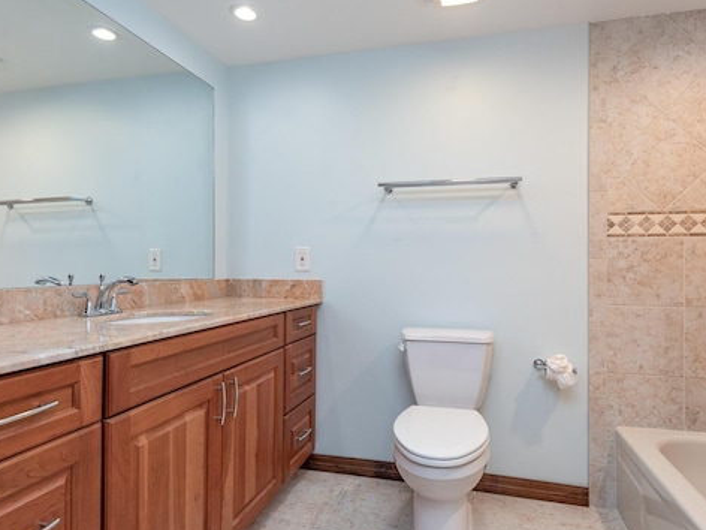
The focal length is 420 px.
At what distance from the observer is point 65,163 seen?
5.28 ft

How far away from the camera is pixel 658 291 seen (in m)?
1.74

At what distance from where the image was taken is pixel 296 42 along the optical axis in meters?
2.07

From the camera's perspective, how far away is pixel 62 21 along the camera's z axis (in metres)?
1.55

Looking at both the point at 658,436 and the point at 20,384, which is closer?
the point at 20,384

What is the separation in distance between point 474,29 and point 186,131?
1473 mm

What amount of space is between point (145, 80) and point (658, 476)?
8.36 ft

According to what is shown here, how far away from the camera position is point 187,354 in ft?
4.05

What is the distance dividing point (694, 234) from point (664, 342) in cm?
47

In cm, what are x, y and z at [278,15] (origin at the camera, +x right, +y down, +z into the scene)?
(-32, -109, 186)

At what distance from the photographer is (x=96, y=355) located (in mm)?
955

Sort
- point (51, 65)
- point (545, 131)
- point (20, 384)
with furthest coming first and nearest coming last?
point (545, 131) > point (51, 65) > point (20, 384)

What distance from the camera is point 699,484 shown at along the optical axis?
161 cm

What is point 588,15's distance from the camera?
177cm

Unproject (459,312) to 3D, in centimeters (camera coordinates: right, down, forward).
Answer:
(51, 22, 196)

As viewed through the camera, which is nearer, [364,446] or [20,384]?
[20,384]

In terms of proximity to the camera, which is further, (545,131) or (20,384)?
(545,131)

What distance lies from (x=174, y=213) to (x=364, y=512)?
1.63 metres

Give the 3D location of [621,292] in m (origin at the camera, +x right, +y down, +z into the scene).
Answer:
(1.18, 0.12, 1.78)

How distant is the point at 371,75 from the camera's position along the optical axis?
211 cm

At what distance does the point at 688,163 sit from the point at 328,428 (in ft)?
6.70

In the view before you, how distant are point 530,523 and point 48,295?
2.03 m

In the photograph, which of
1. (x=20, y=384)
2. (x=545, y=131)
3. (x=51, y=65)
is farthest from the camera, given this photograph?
(x=545, y=131)
